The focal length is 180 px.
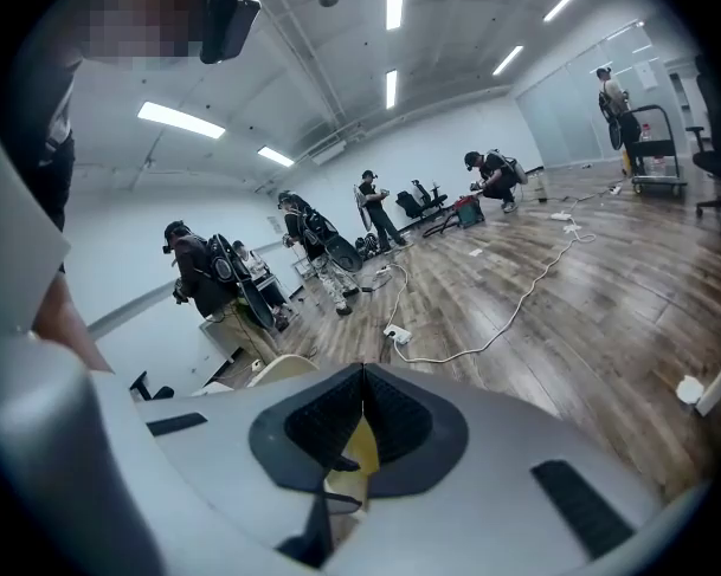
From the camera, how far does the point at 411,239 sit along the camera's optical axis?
143.74 inches

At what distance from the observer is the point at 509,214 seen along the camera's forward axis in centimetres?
199.2

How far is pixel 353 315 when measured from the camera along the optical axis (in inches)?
75.21

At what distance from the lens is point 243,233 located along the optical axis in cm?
362.2

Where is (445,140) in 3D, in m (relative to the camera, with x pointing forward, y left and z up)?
(3.697, -2.334, 4.018)

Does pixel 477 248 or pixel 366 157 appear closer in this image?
pixel 477 248

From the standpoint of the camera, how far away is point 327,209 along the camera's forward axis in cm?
507.8

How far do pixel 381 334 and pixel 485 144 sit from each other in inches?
231.11

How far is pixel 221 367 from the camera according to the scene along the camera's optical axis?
227.9 centimetres

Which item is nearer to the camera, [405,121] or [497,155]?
[497,155]

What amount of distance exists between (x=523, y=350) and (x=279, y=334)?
284.0cm

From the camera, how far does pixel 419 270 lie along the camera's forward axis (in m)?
2.035

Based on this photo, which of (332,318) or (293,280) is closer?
(332,318)

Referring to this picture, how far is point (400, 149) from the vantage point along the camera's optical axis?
4.049 metres

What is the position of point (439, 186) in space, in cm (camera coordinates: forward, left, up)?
(427.8, -220.6, 280.9)

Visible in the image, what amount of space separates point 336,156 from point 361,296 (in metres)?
4.461

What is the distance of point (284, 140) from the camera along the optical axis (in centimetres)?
325.6

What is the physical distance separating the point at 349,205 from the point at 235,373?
4.823 metres

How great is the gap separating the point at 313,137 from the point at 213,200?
9.523 feet

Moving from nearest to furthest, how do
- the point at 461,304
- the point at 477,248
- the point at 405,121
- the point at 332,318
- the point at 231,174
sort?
the point at 461,304 < the point at 477,248 < the point at 332,318 < the point at 231,174 < the point at 405,121

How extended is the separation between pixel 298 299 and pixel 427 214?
4151 mm

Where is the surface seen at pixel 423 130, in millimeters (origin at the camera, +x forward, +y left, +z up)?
(3701, -1709, 4270)

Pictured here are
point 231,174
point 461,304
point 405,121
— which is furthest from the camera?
point 405,121
